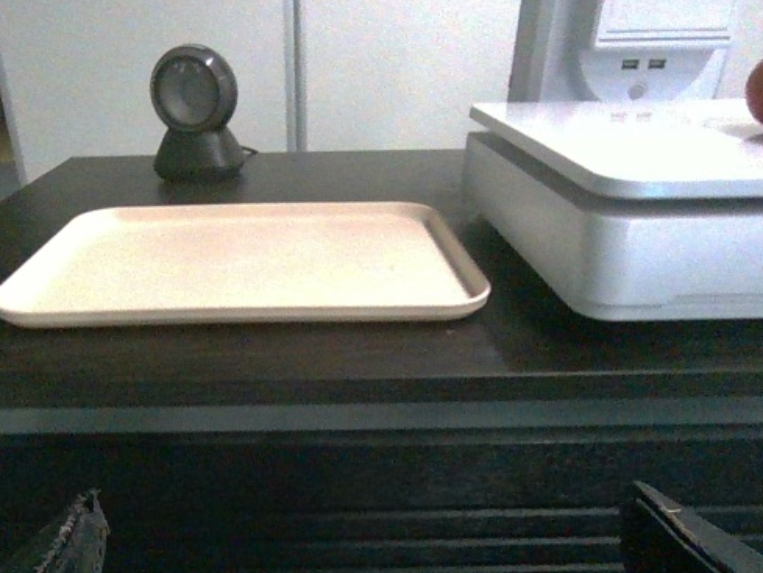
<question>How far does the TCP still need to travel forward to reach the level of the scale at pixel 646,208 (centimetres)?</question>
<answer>It's 22.7 cm.</answer>
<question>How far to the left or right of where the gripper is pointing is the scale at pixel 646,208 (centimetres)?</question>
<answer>For the scale at pixel 646,208: 15.9 cm to the right.</answer>
